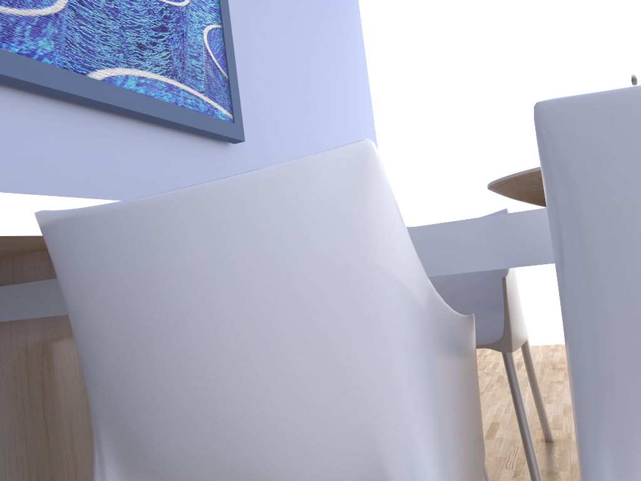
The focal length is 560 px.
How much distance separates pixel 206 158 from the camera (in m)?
2.04

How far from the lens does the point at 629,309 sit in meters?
0.42

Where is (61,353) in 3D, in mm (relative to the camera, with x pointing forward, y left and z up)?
(1082, 506, -220)

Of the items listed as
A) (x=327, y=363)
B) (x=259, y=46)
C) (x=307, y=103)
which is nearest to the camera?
(x=327, y=363)

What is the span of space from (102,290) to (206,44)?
1.63 m

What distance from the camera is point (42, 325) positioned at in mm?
1101

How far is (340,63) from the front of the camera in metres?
3.47

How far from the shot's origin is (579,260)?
445 millimetres

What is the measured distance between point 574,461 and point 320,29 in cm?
258

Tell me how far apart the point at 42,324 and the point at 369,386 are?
83 centimetres

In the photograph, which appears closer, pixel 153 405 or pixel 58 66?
pixel 153 405

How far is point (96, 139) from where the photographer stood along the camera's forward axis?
1563mm

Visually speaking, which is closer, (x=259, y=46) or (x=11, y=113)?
(x=11, y=113)

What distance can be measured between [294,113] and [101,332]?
2289 mm

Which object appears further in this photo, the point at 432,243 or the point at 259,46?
the point at 259,46

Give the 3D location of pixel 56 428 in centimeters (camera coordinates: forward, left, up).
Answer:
(109, 52, -37)

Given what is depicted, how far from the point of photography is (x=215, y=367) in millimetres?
538

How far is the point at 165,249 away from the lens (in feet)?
1.73

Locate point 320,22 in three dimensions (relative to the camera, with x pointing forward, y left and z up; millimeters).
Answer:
(3261, -2, 1278)

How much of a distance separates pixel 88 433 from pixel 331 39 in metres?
2.87

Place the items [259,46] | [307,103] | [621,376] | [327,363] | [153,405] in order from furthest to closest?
1. [307,103]
2. [259,46]
3. [153,405]
4. [327,363]
5. [621,376]

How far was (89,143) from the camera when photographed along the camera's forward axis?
1541mm

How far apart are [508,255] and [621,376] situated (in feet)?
0.85
